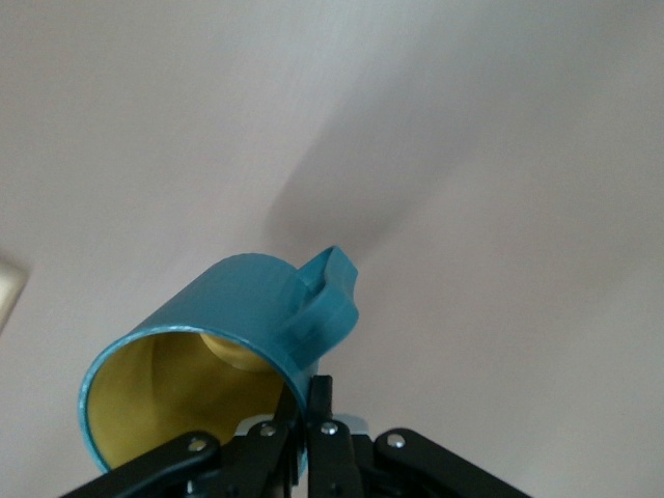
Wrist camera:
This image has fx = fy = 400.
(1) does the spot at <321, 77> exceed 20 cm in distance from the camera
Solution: yes
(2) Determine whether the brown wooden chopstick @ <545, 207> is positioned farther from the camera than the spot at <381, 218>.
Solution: I can't answer that: there isn't a brown wooden chopstick in the photo.
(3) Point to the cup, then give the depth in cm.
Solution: <222, 333>, 12.1 cm
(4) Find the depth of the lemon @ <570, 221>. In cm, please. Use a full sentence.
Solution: This image doesn't seem to have a lemon in it.
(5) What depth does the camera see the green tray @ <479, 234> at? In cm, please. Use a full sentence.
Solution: I can't tell, because I don't see any green tray.
